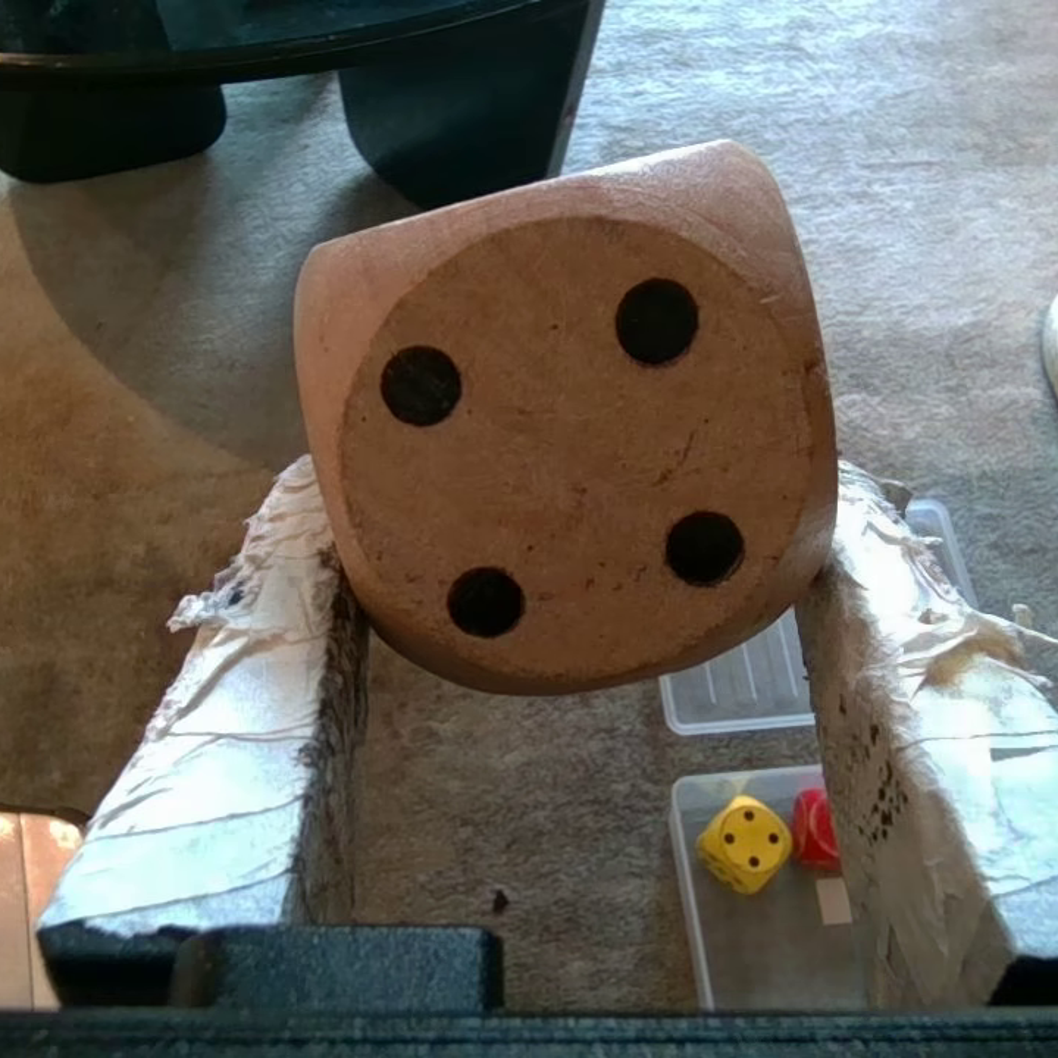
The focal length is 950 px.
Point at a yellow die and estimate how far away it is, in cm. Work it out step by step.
Location: (745, 844)
Endpoints: (717, 879), (772, 811)
Span in the image = sqrt((772 - 717)^2 + (879 - 811)^2) = 87 px
Real span: about 6.3 cm
Depth = focal length * real span / span in the image = 950 * 6.3 / 87 = 68.8 cm
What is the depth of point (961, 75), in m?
1.09
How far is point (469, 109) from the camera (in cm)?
80.5
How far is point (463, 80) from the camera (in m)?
0.78
